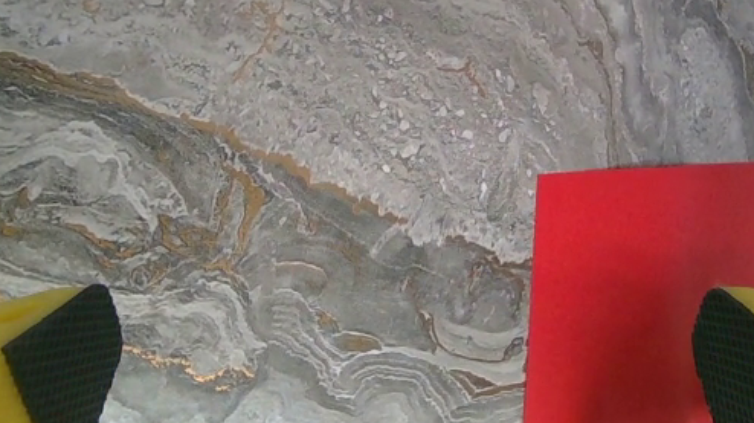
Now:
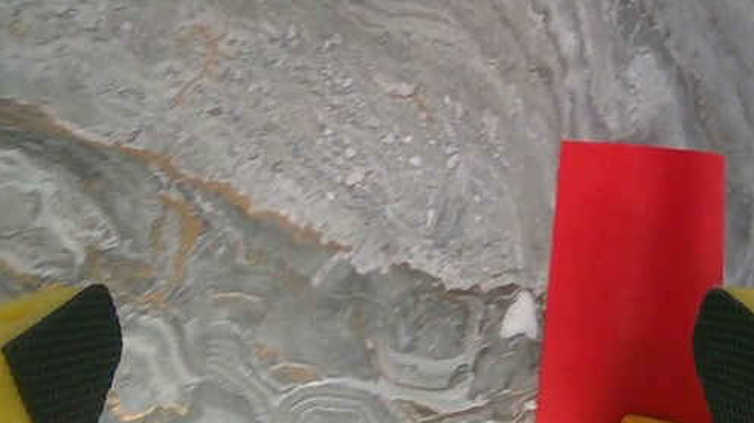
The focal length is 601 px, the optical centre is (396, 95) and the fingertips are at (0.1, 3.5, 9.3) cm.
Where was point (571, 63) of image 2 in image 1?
[621, 36]
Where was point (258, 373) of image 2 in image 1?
[321, 340]
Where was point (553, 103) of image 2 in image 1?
[604, 77]
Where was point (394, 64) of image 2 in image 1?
[446, 38]
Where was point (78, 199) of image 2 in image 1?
[150, 169]
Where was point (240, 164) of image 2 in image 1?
[299, 136]
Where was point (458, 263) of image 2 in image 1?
[512, 236]
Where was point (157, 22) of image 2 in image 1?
out of view
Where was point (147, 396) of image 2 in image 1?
[216, 359]
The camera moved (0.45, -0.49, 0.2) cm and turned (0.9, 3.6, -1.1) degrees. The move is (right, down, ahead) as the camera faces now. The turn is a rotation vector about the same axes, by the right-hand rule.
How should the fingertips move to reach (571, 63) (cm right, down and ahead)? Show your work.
Same point in image 1: (621, 36)
Lens distortion: small
With the camera's turn undone = (621, 36) rotated by (-0.9, -3.6, 1.1) degrees = (580, 51)
Shift in y = 51 - 63 = -12 px
Pixels from centre = 51 - 95 = -44 px
Depth = (focal length × move down - pixels from centre × move ahead) / shift = (601 × (-0.49) - (-44) × 0.2) / (-12) = (-294.49 - (-8.8)) / (-12) = -285.69 / (-12) = 23.8 cm
Right of the camera = (x - centre x) × depth / focal length = (571 - 396) × 23.8 / 601 = 6.9 cm
Down from the camera = (y - centre y) × depth / focal length = (63 - 95) × 23.8 / 601 = -1.3 cm
Offset = (right, down, depth) - fingertips = (6.9, -1.3, 23.8) - (0.1, 3.5, 9.3) = (6.8, -4.8, 14.5) cm
Is that point where the fingertips would close? no
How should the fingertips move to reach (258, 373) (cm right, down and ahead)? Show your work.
Same point in image 1: (321, 340)
Lens distortion: small
With the camera's turn undone = (321, 340) rotated by (-0.9, -3.6, 1.1) degrees = (277, 352)
Shift in y = 352 - 373 = -21 px
Pixels from centre = 352 - 95 = 257 px
Depth = (focal length × move down - pixels from centre × move ahead) / shift = (601 × (-0.49) - 257 × 0.2) / (-21) = (-294.49 - 51.4) / (-21) = -345.89 / (-21) = 16.5 cm
Right of the camera = (x - centre x) × depth / focal length = (258 - 396) × 16.5 / 601 = -3.8 cm
Down from the camera = (y - centre y) × depth / focal length = (373 - 95) × 16.5 / 601 = 7.6 cm
Offset = (right, down, depth) - fingertips = (-3.8, 7.6, 16.5) - (0.1, 3.5, 9.3) = (-3.9, 4.1, 7.2) cm
Is that point where the fingertips would close? no
